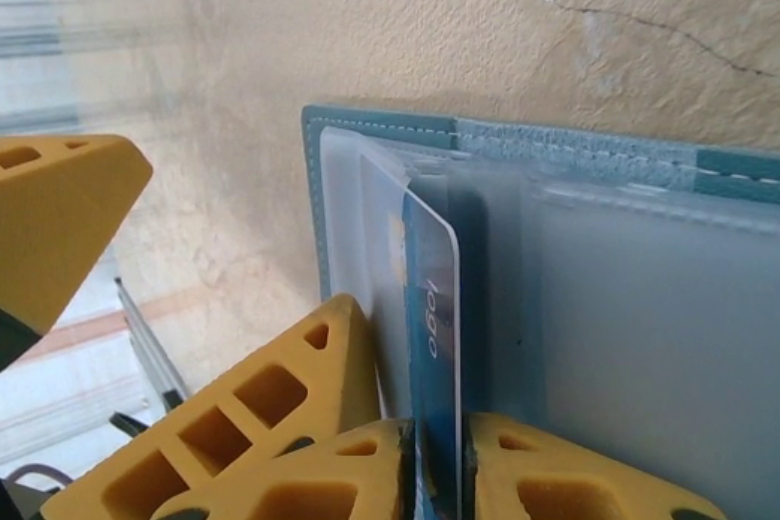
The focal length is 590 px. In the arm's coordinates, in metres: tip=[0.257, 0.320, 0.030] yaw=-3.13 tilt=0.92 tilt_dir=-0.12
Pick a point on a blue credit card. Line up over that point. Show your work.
Blue credit card: at (437, 308)
Where the gripper would land: (440, 441)
Offset right in the picture ≈ -0.002 m
Offset up in the picture ≈ 0.023 m
Picture right, in the arm's axes = (cos(yaw), sin(yaw)) = (cos(-3.13), sin(-3.13)) = (-1.000, -0.012)
Picture up, in the arm's axes = (-sin(yaw), cos(yaw)) = (0.012, -1.000)
Move = offset right * picture right + offset up * picture up = -0.002 * (-1.000, -0.012) + 0.023 * (0.012, -1.000) = (0.002, -0.023) m
New position = tip + move = (0.257, 0.320) + (0.002, -0.023) = (0.259, 0.297) m
Distance to move = sqrt(0.002^2 + (-0.023)^2) = 0.023 m
Already lined up (within 0.02 m)? 0.023 >= 0.02, so no
